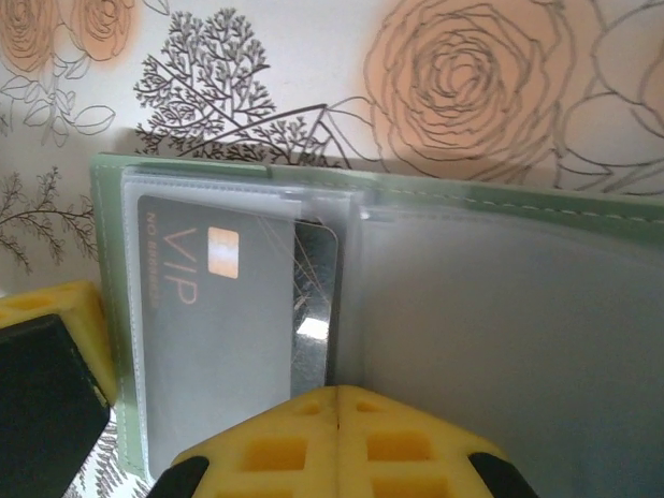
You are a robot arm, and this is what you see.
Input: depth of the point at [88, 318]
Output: The point at [88, 318] sits about 114 mm away.
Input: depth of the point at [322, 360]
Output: The point at [322, 360] sits about 95 mm away.
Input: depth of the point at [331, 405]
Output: The point at [331, 405] sits about 80 mm away.
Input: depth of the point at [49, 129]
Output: The point at [49, 129] sits about 139 mm away.
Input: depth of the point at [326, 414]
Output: The point at [326, 414] sits about 76 mm away.
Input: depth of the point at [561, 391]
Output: The point at [561, 391] sits about 75 mm away.
